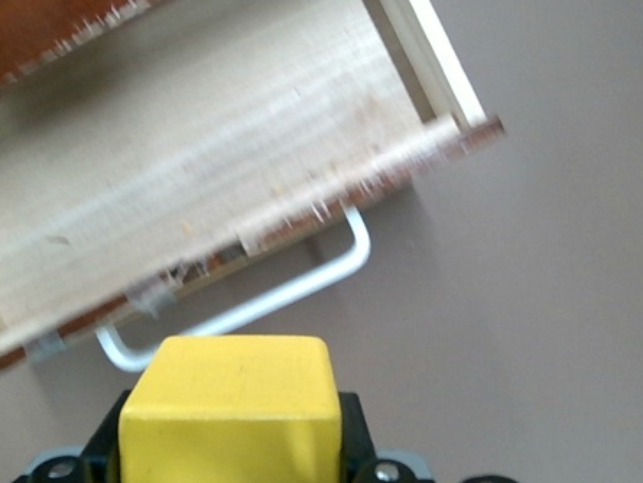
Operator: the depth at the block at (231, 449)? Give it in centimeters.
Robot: It's roughly 12 cm from the lens.
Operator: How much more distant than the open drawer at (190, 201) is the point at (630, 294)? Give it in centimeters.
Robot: It's 13 cm deeper.
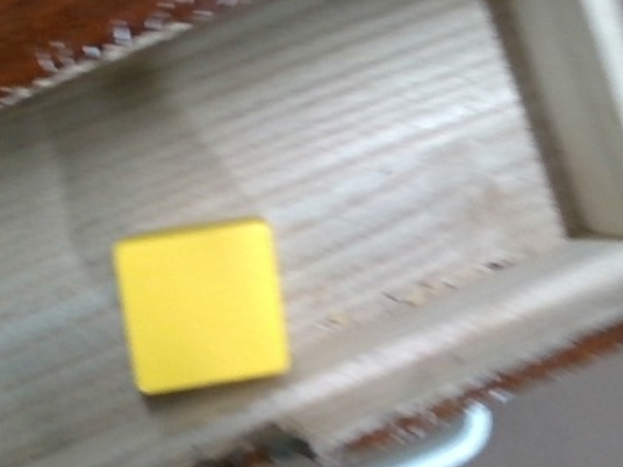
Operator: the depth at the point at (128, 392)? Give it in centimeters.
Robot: It's roughly 26 cm from the lens.
